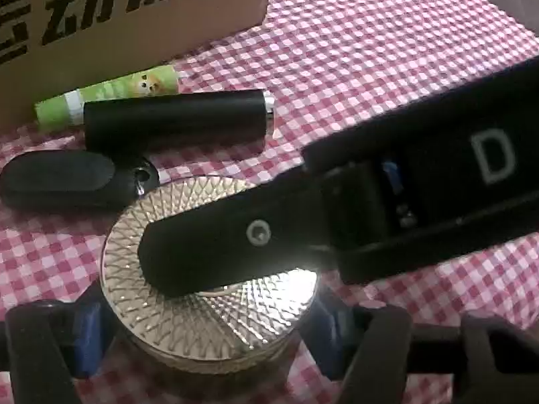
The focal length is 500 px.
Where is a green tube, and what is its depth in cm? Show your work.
Position in the image: (108, 95)
Endpoints: (36, 120), (177, 75)
Apparent size = √((177 - 36)² + (120 - 75)²) = 148 px
Real size ≈ 7.0 cm
Depth = focal length × real size / apparent size = 500 × 7.0 / 148 = 23.6 cm
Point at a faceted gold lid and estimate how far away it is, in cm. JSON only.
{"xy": [222, 309], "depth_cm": 11.8}
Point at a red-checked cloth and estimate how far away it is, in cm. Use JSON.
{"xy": [404, 41], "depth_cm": 29.0}
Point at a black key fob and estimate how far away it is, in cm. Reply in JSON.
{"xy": [63, 182], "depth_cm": 19.1}
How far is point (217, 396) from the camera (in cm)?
15.2
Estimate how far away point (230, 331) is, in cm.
11.5
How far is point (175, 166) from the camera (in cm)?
21.7
